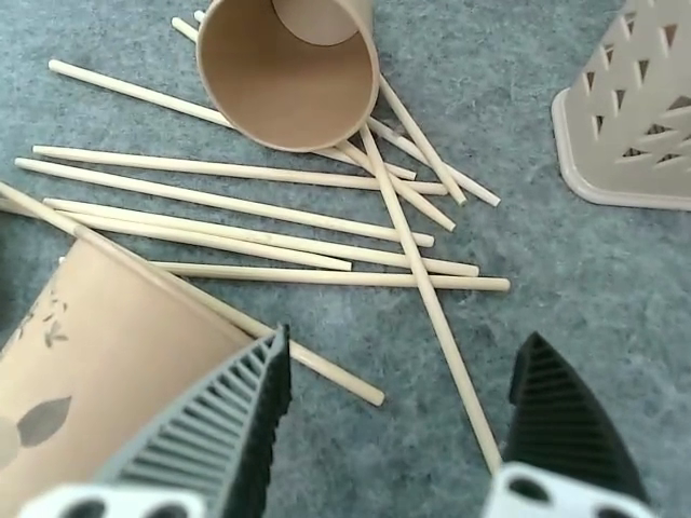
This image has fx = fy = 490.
If I'm looking through this camera, how far away is the point at (117,289)?
[1] 1.031 m
[2] 0.133 m
[3] 0.521 m
[4] 0.263 m
2
Estimate depth: the point at (57,446).
[1] 0.120 m
[2] 0.203 m
1
Which object has the greater depth, the point at (580,424) or the point at (656,127)?
[1] the point at (580,424)
[2] the point at (656,127)
2
Estimate depth: the point at (586,305).
[1] 0.213 m
[2] 0.121 m
1
From this vantage point, how far off is the point at (79,40)?
[1] 0.966 m
[2] 0.621 m
[3] 0.400 m
[4] 0.257 m
4
